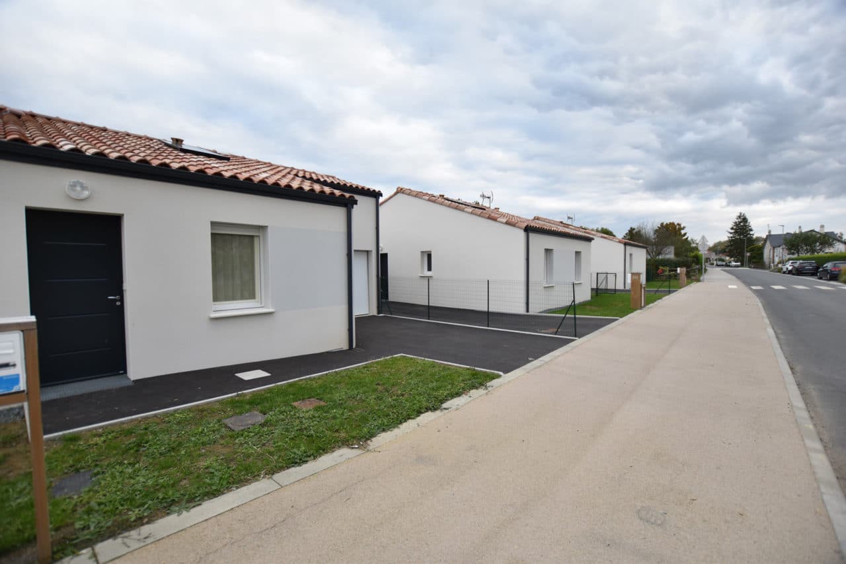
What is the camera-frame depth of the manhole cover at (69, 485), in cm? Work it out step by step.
Opposite edges: (50, 492), (92, 478)
Real size across the view ≈ 35.0 cm
Apparent size = sqrt((92 - 50)^2 + (492 - 478)^2) = 44 px
Focal length ≈ 410 px
Distance = focal length * real size / apparent size = 410 * 35.0 / 44 = 326.1 cm
